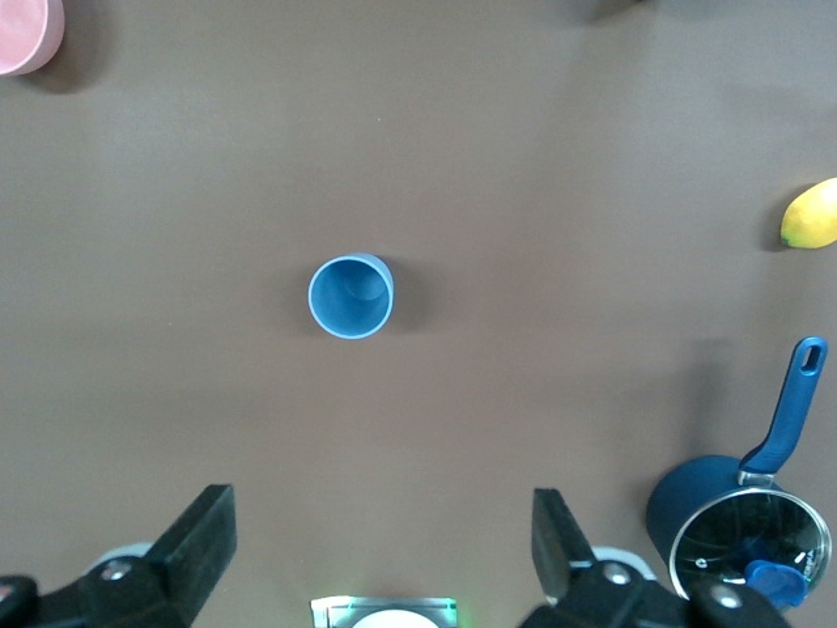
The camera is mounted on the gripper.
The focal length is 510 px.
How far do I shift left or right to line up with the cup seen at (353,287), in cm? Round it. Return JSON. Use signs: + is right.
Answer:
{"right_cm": -6}
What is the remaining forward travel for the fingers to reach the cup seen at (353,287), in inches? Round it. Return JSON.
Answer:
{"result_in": 17}
